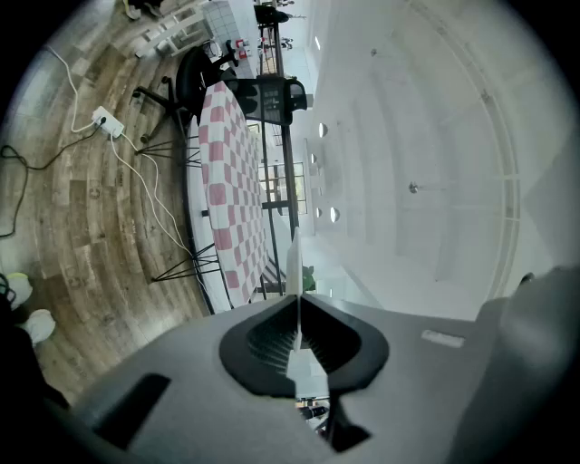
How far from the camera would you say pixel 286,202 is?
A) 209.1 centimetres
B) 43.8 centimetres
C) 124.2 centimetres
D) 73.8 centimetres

C

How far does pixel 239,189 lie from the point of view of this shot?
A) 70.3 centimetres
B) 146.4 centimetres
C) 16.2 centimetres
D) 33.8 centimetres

A

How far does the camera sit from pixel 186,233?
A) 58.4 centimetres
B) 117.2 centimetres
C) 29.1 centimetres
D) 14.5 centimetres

B

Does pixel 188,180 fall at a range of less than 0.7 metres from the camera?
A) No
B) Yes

A

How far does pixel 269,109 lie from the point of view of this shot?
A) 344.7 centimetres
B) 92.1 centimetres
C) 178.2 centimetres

B

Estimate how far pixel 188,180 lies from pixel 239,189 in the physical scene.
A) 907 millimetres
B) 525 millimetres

A

